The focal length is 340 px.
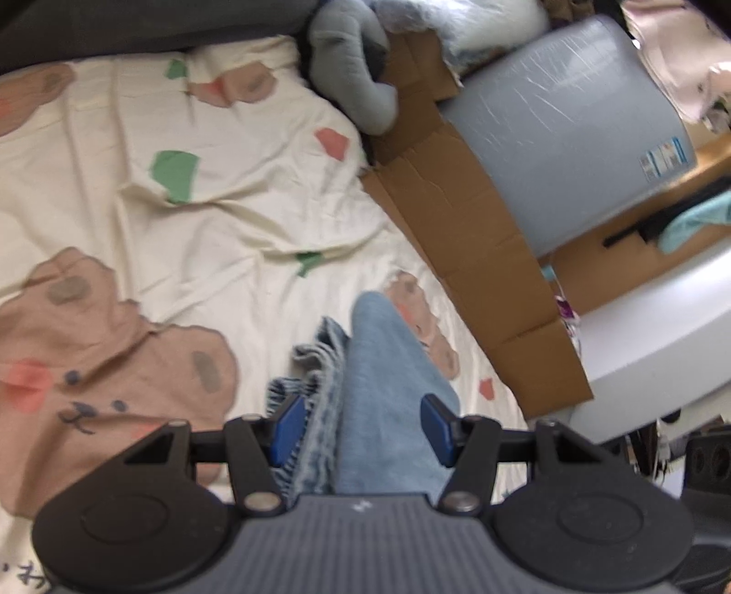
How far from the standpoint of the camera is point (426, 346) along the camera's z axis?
519 millimetres

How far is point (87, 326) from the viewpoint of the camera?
6.56 inches

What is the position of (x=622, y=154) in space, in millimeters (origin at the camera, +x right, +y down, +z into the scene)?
(586, -369, 520)

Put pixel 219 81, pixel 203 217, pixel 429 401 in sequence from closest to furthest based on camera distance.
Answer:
pixel 429 401, pixel 203 217, pixel 219 81

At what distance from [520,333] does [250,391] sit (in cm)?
65.0

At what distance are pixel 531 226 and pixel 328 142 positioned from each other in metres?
0.501

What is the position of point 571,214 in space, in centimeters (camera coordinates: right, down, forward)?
(47.9, -23.8, 64.0)

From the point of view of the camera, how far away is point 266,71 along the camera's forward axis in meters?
0.381

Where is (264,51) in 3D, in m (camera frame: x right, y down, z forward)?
(-0.149, -0.404, 0.373)

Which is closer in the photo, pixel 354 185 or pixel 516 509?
pixel 516 509

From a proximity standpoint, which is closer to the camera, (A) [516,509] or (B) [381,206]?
(A) [516,509]

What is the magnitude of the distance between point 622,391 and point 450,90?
847 mm

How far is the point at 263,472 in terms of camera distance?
68 mm

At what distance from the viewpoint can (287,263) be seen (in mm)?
353

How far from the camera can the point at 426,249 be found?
2.494 feet

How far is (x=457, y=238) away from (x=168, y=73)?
0.646 meters

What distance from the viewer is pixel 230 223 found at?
12.26 inches

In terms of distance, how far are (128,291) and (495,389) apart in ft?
2.283

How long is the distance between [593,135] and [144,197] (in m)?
0.817

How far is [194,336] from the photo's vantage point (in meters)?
0.239

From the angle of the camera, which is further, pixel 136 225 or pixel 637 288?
pixel 637 288

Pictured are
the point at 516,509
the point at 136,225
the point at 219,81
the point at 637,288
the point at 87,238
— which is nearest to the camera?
the point at 516,509

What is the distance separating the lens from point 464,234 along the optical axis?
2.336 feet
